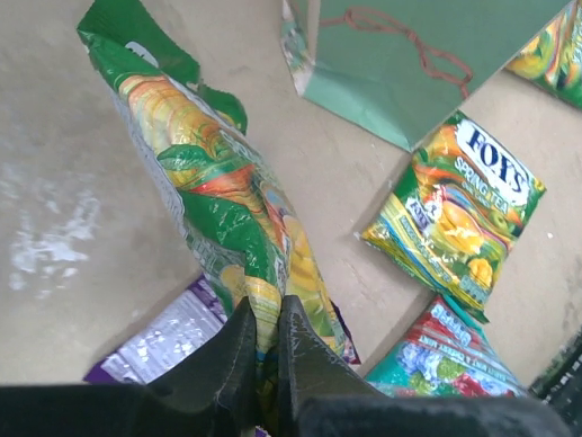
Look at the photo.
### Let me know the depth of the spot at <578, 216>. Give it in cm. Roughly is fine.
44 centimetres

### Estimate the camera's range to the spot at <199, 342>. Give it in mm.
300 millimetres

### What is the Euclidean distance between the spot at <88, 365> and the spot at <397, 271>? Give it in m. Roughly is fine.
0.25 metres

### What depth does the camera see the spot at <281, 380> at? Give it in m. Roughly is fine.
0.08 metres

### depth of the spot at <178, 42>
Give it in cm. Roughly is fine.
34 centimetres

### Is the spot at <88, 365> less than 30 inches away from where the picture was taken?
yes

